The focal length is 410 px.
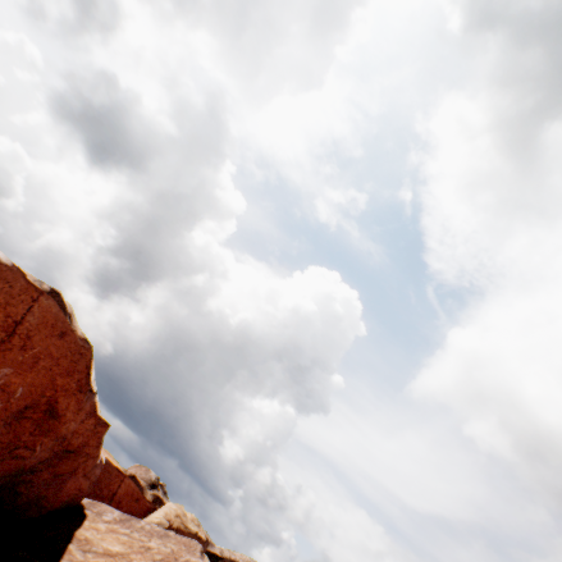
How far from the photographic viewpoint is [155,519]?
40.5 metres

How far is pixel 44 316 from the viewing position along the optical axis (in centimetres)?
1751

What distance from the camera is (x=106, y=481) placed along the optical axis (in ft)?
134

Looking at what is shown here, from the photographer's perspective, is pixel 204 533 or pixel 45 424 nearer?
pixel 45 424

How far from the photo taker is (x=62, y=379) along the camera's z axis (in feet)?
66.8

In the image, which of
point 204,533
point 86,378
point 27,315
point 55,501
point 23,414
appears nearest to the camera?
point 27,315

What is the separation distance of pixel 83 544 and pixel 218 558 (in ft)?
106

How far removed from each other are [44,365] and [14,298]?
4.01 m

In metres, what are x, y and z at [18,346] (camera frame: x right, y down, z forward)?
(-9.92, 2.48, 17.17)

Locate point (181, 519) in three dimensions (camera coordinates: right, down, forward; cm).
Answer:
(-1012, 2518, 4570)

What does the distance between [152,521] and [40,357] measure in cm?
2882

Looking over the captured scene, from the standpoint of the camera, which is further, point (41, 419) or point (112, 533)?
point (112, 533)

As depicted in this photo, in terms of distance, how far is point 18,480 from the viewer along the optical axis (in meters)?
24.7

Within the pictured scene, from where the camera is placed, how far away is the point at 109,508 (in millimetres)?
31690

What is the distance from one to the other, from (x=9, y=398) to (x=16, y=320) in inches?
156

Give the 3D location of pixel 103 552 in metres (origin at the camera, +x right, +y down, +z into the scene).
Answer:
(-10.01, 15.66, 25.53)

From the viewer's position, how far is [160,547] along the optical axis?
28.0 metres

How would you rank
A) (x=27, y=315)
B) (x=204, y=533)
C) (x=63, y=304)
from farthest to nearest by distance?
1. (x=204, y=533)
2. (x=63, y=304)
3. (x=27, y=315)

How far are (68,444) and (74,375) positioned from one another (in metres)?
6.75

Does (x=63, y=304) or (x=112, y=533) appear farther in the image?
(x=112, y=533)

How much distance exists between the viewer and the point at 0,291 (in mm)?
15455

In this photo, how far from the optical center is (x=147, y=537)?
29062 millimetres

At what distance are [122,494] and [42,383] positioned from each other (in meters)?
28.0
